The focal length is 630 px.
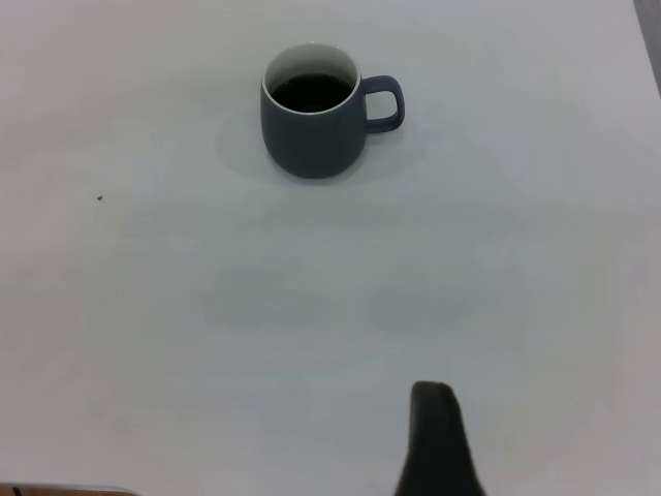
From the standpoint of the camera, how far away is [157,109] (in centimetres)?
63.2

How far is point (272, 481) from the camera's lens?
457mm

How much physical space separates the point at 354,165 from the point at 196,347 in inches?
8.83

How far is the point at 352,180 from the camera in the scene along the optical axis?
0.587m

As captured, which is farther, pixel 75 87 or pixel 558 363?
pixel 75 87

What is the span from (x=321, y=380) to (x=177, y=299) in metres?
0.141

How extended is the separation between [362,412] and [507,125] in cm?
32.0

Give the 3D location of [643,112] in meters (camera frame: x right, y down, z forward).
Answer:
(0.314, -0.139, 0.624)

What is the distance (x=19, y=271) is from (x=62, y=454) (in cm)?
16.8

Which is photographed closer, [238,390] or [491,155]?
[238,390]

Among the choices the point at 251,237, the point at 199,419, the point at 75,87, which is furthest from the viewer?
the point at 75,87

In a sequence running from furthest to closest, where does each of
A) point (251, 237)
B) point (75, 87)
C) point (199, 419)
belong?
1. point (75, 87)
2. point (251, 237)
3. point (199, 419)

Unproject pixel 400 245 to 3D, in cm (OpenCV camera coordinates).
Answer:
(6.6, -0.7, 55.2)

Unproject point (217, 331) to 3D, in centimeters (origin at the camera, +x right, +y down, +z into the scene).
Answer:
(-8.8, 6.4, 51.5)

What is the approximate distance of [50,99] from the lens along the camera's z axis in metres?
0.638

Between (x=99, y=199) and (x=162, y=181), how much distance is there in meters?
0.059

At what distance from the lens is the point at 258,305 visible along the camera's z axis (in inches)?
20.70

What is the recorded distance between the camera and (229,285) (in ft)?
1.755

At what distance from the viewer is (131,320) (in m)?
0.521

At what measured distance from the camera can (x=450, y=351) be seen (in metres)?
0.504

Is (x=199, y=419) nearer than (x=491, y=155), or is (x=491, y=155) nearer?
(x=199, y=419)

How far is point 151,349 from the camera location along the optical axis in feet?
1.666
